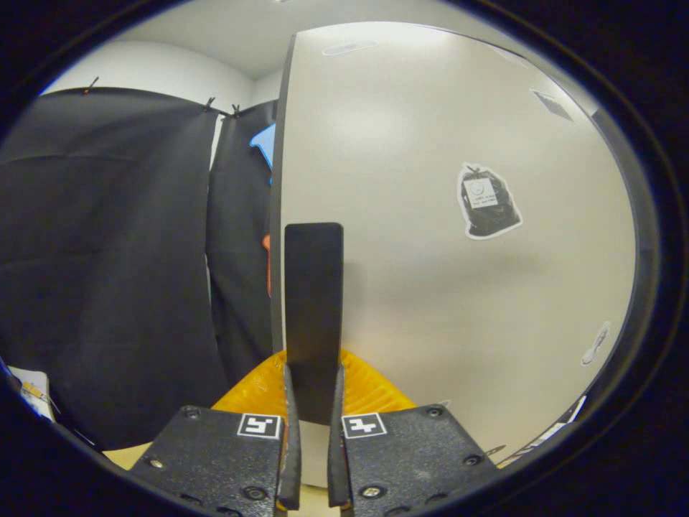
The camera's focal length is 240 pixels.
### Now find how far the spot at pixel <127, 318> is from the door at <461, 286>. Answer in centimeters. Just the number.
79.7

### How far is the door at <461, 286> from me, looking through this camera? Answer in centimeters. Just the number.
11.6

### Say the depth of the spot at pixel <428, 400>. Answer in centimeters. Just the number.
11.6

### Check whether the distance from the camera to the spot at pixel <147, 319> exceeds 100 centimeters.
No

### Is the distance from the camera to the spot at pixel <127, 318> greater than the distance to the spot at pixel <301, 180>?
Yes

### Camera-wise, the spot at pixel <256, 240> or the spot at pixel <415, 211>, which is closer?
spot at pixel <415, 211>

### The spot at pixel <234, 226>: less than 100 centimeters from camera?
Yes

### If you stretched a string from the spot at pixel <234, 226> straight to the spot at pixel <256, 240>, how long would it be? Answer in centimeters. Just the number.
13.2

